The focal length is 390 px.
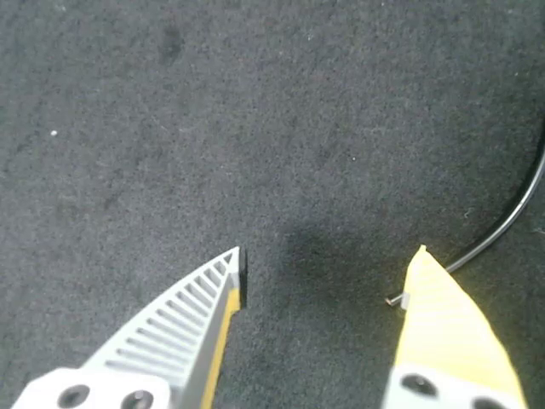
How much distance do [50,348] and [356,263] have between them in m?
0.122

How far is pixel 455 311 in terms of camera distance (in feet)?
0.302

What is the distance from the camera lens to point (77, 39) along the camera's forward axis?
14.7cm

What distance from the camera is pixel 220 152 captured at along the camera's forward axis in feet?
0.475

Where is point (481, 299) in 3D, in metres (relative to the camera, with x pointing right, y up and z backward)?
(0.080, -0.036, -0.142)

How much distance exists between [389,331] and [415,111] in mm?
81

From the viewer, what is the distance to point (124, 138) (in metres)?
0.147

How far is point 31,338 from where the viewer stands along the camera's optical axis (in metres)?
0.151

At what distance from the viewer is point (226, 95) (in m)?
0.144

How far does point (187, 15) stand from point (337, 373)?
0.144 metres

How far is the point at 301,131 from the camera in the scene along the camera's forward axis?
0.143 metres

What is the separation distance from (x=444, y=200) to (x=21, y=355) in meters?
0.172

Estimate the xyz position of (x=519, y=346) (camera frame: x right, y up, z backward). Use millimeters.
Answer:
(94, -53, -142)

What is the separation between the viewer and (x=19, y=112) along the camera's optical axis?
149 millimetres

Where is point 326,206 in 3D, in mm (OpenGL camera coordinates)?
(24, -2, -143)

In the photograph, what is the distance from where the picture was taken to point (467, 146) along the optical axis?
0.140m

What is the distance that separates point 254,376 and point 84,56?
136 millimetres

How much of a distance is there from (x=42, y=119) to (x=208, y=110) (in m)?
0.064
